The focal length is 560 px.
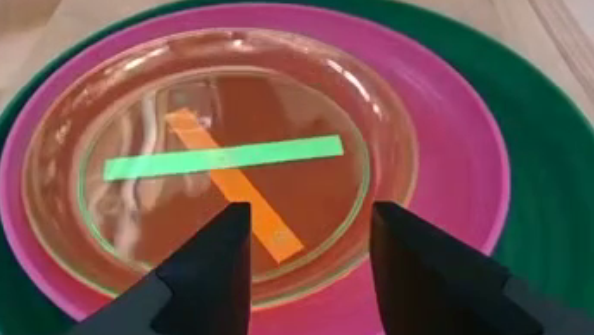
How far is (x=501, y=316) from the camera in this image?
66 mm

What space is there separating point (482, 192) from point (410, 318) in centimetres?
12.6

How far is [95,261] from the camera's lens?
0.193m

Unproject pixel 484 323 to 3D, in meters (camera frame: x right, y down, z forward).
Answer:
(0.021, 0.017, 0.066)

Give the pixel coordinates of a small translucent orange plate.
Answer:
(216, 183)

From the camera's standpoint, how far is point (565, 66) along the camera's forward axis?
0.339 m

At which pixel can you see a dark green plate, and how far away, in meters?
[556, 208], 0.229 meters

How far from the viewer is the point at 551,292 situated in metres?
0.205

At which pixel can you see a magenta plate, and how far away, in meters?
(442, 156), 0.221 meters

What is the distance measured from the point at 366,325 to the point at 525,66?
163 millimetres

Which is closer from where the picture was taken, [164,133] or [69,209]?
[69,209]

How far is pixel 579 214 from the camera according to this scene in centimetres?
22.0

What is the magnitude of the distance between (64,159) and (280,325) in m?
0.117

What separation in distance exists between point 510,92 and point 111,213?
0.188 meters

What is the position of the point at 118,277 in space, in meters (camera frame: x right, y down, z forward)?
(-0.061, 0.037, 0.188)

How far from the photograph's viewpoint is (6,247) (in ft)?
0.644

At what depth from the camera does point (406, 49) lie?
10.23 inches

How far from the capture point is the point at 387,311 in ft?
0.318

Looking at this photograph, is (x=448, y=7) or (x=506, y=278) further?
(x=448, y=7)

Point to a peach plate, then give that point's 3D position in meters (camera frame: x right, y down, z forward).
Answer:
(365, 139), at (0.028, -0.012, 0.235)

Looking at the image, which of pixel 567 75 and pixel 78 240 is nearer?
pixel 78 240
